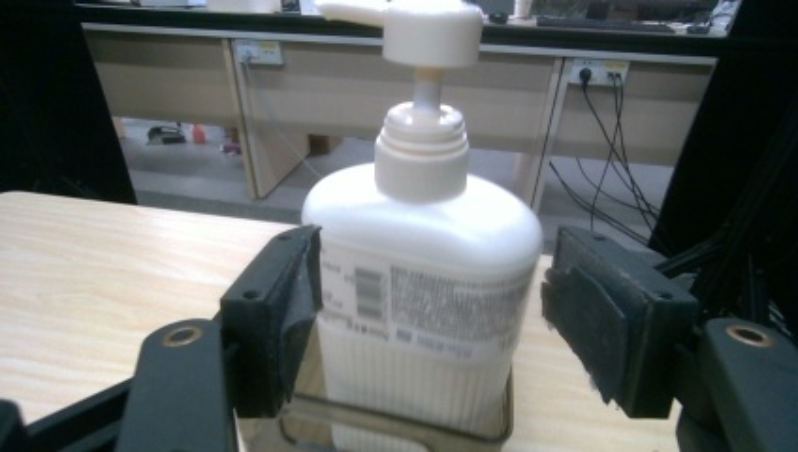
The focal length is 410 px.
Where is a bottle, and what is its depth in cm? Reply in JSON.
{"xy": [433, 238], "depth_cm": 15.0}
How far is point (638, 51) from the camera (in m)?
0.901
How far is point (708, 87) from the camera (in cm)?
98.3
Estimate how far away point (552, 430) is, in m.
0.275
